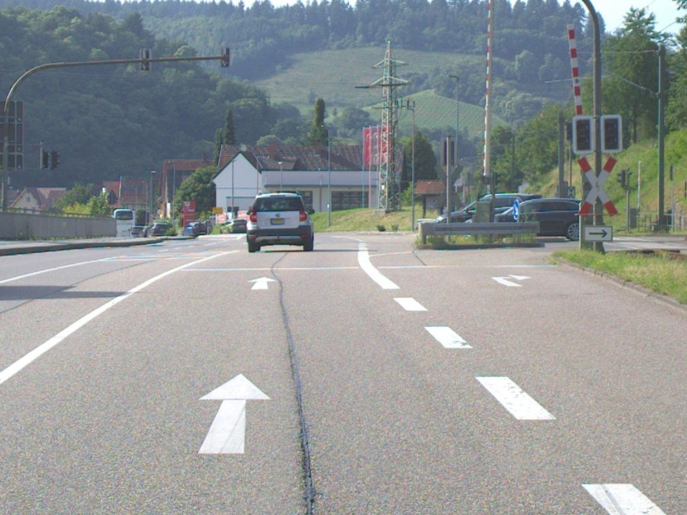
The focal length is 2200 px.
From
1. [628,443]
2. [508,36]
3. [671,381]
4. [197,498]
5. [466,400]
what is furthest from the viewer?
[508,36]

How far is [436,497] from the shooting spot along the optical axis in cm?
1050

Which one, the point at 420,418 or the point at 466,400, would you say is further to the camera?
the point at 466,400

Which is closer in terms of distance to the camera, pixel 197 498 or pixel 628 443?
pixel 197 498

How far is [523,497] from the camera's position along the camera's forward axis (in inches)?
407

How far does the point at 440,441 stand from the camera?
1268 centimetres

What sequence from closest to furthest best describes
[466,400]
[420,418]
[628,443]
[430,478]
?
[430,478], [628,443], [420,418], [466,400]

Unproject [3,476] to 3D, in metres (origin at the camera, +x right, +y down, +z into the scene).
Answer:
(-1.71, 1.09, 11.05)

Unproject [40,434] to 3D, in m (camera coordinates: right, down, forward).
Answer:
(-1.78, 1.03, 12.91)

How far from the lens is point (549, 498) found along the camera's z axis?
10.4m

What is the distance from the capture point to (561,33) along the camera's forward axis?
46.2 m

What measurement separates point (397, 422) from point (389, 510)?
357 centimetres

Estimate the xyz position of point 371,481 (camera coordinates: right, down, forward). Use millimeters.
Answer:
(137, 1107, 11019)

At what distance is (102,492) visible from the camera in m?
10.5

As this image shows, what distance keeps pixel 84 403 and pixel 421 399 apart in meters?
2.26

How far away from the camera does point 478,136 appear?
2413 inches

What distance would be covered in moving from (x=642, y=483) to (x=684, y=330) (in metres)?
10.8

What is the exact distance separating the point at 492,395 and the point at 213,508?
5.48m

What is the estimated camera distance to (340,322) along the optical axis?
23.2 meters

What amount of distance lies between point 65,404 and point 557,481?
4.75 m

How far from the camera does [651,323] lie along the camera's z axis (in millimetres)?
22647

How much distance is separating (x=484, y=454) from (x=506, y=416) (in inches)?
75.0

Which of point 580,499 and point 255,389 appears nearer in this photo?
point 580,499
